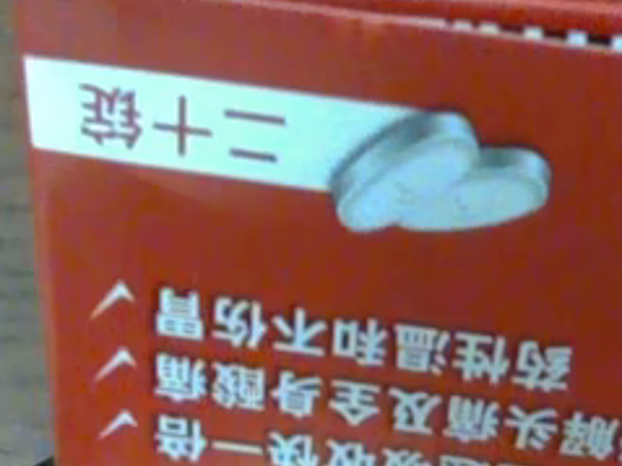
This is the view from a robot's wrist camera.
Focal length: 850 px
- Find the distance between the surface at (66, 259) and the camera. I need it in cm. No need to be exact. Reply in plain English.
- In this image, the depth of the surface at (66, 259) is roughly 6 cm.
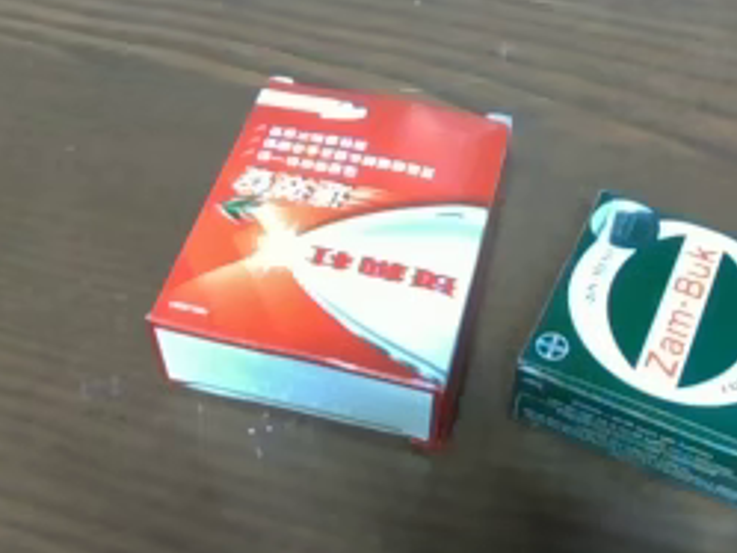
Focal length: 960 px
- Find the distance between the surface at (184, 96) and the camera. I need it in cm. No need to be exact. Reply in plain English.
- In this image, the depth of the surface at (184, 96) is roughly 31 cm.
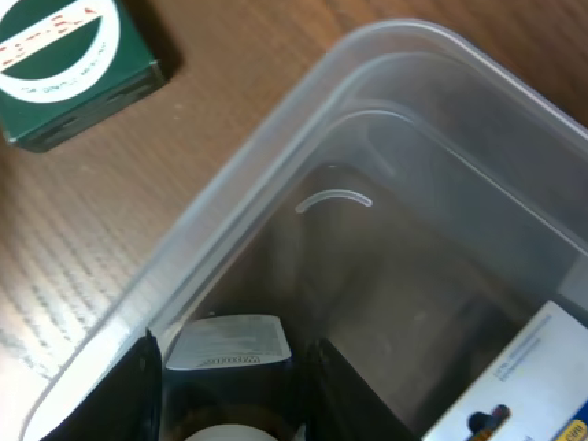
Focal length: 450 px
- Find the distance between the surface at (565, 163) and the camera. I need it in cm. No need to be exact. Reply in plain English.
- In this image, the depth of the surface at (565, 163) is roughly 20 cm.
